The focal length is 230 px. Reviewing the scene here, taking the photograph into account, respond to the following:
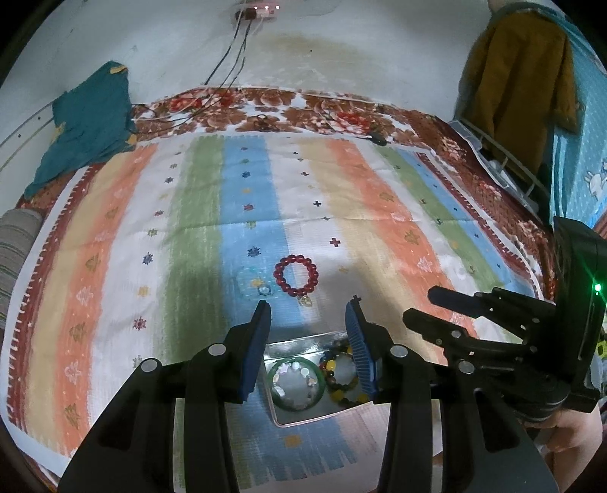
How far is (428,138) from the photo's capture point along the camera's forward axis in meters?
0.900

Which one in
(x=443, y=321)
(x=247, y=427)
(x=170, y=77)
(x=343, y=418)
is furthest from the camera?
(x=170, y=77)

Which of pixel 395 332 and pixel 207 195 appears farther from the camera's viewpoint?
pixel 207 195

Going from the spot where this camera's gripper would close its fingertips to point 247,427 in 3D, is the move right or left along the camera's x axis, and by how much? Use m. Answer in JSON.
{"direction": "left", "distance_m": 0.069}

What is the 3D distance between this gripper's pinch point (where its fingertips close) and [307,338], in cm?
13.0

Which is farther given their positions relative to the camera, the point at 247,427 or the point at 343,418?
the point at 343,418

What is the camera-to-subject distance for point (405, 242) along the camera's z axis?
45.9cm

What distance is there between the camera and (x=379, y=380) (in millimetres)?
70

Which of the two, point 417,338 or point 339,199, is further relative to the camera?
point 339,199

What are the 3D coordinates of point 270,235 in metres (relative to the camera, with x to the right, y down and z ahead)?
(-0.065, -0.027, 0.405)

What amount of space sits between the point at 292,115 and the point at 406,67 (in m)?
0.660

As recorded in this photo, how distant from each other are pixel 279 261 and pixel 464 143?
3.892ft

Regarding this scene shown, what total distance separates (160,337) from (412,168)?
0.829 meters

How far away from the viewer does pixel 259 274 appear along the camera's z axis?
35.4 centimetres

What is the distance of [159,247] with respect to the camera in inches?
13.47

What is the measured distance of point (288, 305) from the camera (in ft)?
1.084

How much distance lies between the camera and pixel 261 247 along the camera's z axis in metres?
0.387

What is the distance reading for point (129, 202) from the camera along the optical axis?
39.2cm

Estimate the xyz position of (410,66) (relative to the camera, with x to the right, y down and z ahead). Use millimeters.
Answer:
(499, -894, 789)

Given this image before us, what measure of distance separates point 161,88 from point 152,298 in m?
0.918

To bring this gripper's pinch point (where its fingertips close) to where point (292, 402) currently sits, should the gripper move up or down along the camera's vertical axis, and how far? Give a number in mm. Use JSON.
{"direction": "down", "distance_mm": 148}

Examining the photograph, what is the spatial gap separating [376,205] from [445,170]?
54.4 centimetres

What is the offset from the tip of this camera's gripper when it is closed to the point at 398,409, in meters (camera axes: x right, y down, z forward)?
(0.027, 0.011, -0.078)

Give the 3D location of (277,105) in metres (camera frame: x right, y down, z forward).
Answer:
(-0.117, -0.571, 0.785)

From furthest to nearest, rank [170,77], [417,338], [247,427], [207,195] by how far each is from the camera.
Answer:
[170,77]
[207,195]
[417,338]
[247,427]

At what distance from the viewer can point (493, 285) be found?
1.387 feet

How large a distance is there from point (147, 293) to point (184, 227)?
142 millimetres
